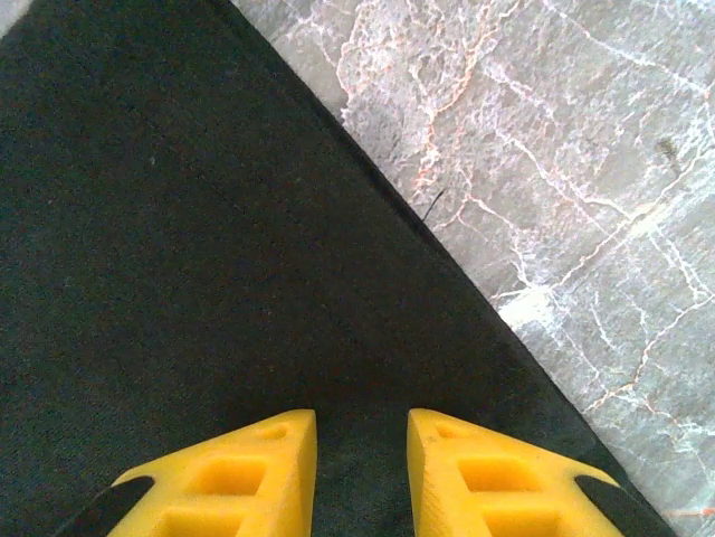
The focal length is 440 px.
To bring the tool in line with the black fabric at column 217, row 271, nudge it left.
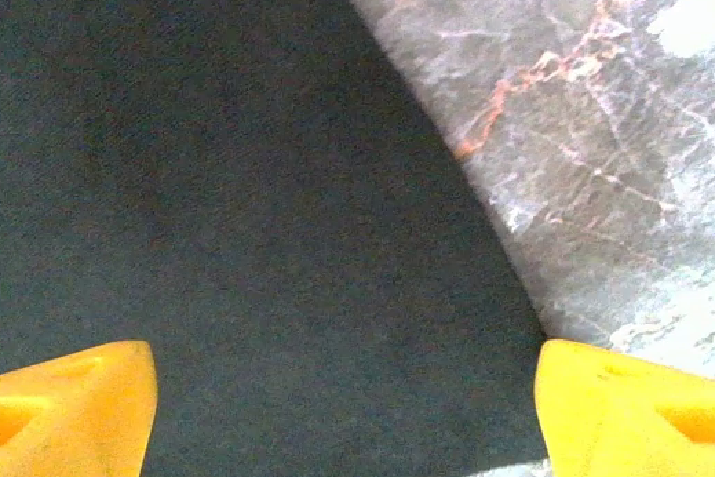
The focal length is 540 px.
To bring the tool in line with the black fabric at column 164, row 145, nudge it left.
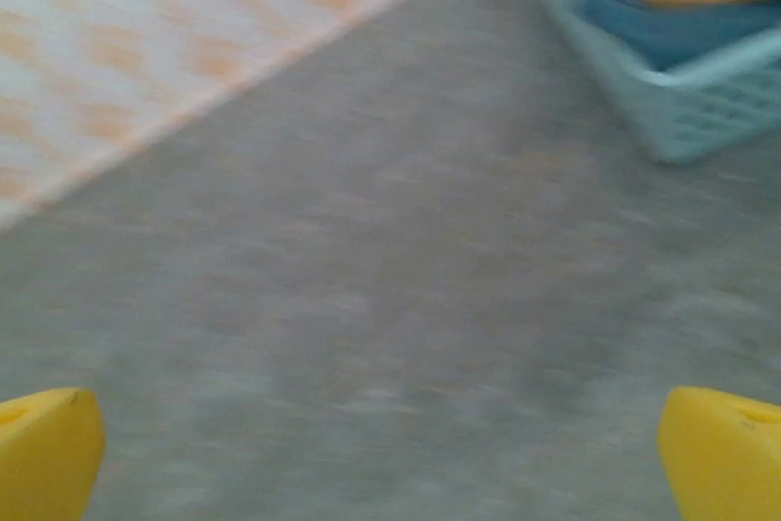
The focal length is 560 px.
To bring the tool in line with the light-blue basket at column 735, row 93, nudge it right.
